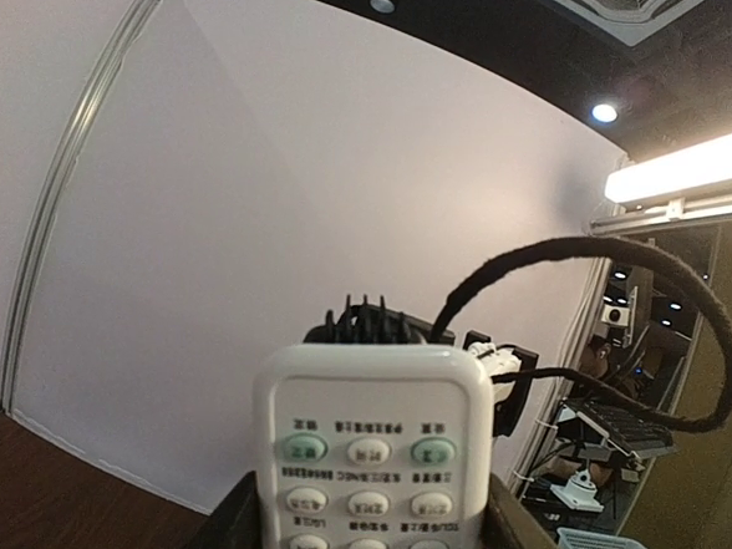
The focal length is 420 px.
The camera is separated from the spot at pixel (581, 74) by 221.9 cm.
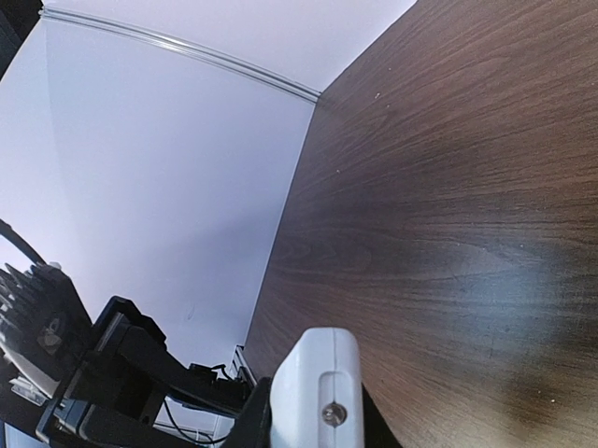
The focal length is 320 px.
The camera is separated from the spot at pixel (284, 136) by 84.5 cm.
